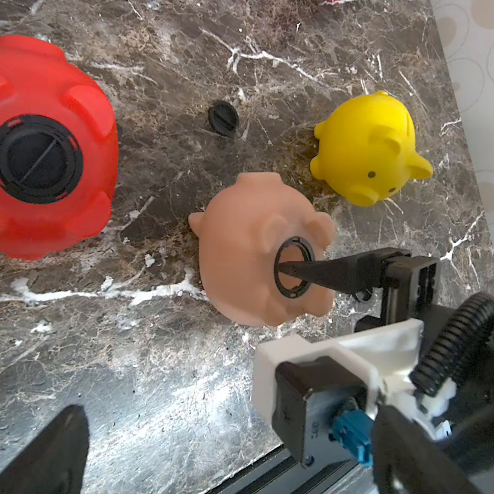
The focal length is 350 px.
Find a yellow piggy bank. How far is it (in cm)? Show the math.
Location: (368, 160)
Endpoints: (341, 104), (387, 197)
Size in the image = √((387 - 341)² + (197 - 104)²) = 104 px
Real size ≈ 10.9 cm
Depth = focal length × real size / size in the image = 350 × 10.9 / 104 = 36.7 cm
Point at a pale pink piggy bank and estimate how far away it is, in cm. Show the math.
Location: (259, 223)
Endpoints: (199, 262), (334, 233)
Size in the image = √((334 - 199)² + (262 - 233)²) = 138 px
Real size ≈ 10.9 cm
Depth = focal length × real size / size in the image = 350 × 10.9 / 138 = 27.6 cm
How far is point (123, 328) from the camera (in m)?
0.287
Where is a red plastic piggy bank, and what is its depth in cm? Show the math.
Location: (21, 131)
Endpoints: (10, 256), (31, 38)
Size in the image = √((31 - 10)² + (256 - 38)²) = 219 px
Real size ≈ 11.8 cm
Depth = focal length × real size / size in the image = 350 × 11.8 / 219 = 18.9 cm
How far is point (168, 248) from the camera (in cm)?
31.9
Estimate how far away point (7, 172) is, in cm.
17.9
